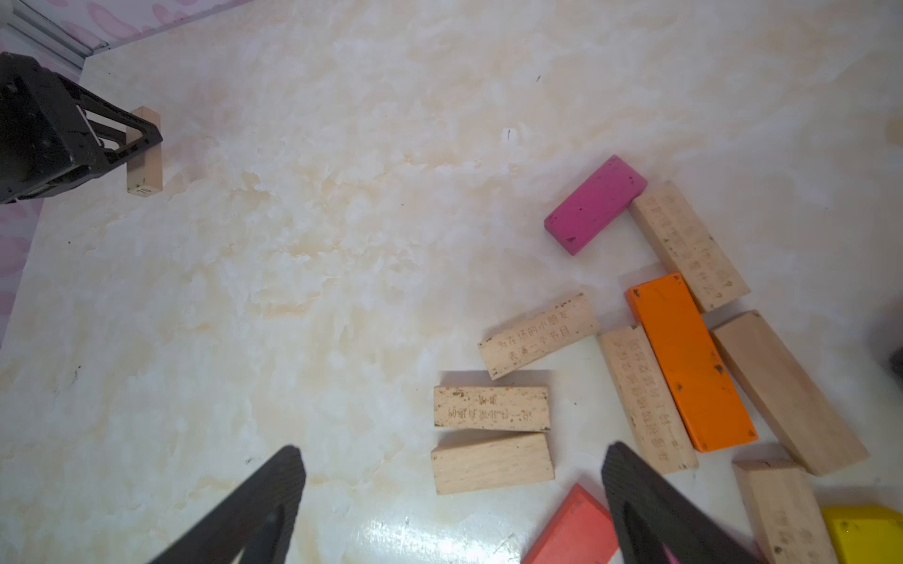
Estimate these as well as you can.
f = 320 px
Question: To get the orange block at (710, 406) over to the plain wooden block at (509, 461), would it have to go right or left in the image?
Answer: Left

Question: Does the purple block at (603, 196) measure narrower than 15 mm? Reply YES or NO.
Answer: NO

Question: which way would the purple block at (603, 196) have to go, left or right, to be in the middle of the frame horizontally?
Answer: Left

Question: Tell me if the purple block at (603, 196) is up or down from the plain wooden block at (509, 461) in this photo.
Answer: Up

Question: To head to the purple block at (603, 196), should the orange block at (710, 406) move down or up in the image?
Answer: Up

